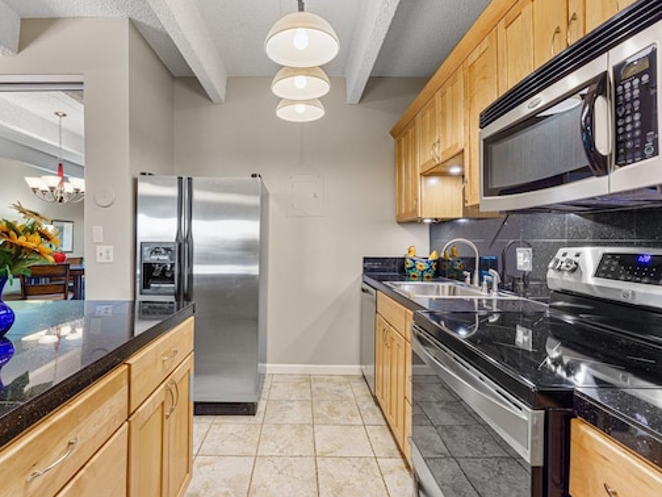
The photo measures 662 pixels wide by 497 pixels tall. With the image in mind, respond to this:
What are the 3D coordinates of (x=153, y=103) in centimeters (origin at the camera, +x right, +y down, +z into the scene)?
(-143, -116, 281)

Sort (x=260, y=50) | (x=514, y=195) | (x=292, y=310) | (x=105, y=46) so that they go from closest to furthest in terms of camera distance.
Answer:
(x=514, y=195), (x=105, y=46), (x=260, y=50), (x=292, y=310)

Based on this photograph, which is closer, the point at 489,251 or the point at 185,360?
the point at 185,360

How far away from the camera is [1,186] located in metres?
3.23

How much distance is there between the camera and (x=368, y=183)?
3.53 meters

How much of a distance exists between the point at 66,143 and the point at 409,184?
14.6 ft

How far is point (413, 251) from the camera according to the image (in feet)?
11.2

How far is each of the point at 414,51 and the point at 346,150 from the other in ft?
3.19

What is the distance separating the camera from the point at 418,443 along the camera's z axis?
60.9 inches

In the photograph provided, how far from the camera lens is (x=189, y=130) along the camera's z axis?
336 cm

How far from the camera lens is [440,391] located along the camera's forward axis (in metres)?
1.35

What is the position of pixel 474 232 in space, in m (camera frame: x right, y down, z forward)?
(1.00, -0.12, 2.71)

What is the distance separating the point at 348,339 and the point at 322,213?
1.22m

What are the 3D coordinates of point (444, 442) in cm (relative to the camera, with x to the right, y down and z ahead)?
(38, 65, 130)

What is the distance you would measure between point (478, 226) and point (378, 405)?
148 centimetres

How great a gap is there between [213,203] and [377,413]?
193cm

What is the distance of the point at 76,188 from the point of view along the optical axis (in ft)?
14.0

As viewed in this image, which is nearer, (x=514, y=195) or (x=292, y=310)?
(x=514, y=195)

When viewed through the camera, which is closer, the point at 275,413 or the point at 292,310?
the point at 275,413

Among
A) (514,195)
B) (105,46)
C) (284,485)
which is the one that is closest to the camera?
(514,195)

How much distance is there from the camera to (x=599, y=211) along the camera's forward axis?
155 cm

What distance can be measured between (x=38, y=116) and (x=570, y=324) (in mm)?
5014

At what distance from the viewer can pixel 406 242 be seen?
3548mm
